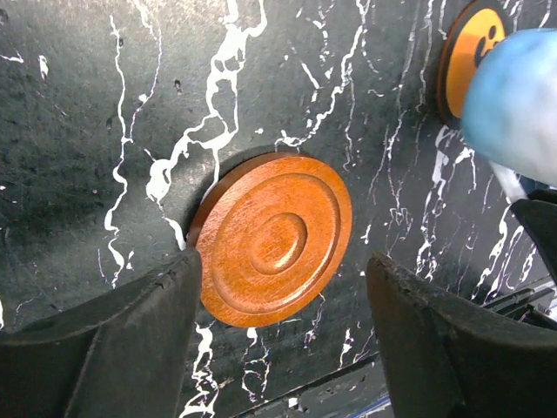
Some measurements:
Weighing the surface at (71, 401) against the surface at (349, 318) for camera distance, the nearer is the surface at (71, 401).
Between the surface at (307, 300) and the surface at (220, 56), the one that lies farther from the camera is the surface at (307, 300).
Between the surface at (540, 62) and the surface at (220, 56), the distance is 0.173 m.
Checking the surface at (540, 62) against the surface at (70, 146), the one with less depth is the surface at (70, 146).
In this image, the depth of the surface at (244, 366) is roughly 0.261 m.
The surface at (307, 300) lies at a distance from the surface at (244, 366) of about 0.065 m.
